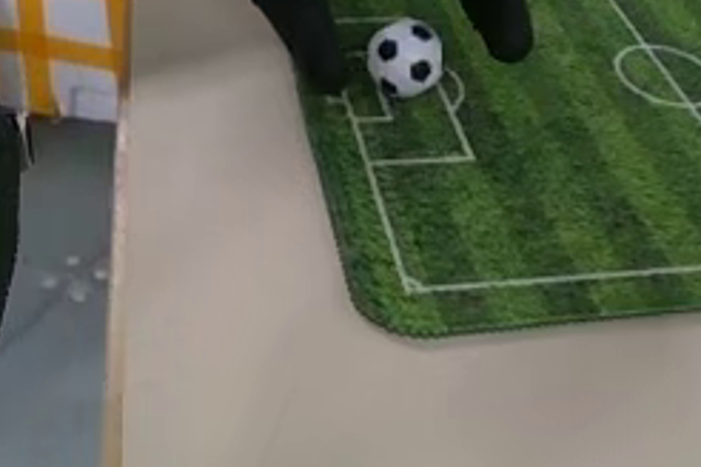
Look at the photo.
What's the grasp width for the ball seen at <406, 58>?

0.022 m

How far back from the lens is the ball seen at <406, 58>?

0.324 m

